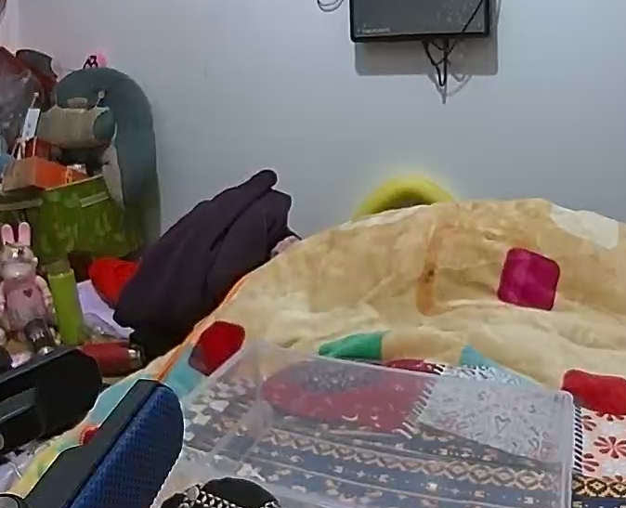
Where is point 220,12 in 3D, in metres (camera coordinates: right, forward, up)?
(-0.322, 1.732, 0.767)

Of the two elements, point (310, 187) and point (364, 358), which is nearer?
point (364, 358)

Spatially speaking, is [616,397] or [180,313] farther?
[180,313]

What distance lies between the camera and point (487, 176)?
5.175ft

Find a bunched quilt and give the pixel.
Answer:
(467,283)

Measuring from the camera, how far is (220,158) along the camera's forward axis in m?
1.887

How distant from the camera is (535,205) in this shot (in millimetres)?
863

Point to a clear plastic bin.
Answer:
[402,450]

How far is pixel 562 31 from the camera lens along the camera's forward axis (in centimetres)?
136.4

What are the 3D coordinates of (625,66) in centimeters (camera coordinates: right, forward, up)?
(82.8, 132.5, 51.1)

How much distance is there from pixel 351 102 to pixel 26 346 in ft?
3.662

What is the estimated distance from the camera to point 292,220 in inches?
73.16

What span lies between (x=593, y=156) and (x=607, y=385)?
3.426ft

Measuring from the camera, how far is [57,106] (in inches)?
76.06

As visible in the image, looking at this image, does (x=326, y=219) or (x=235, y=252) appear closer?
(x=235, y=252)

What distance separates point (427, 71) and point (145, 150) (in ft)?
3.185

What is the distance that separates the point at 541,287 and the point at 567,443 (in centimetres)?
47.8

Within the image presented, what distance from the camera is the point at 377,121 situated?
1.650 metres

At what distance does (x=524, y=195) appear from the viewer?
1.550 m
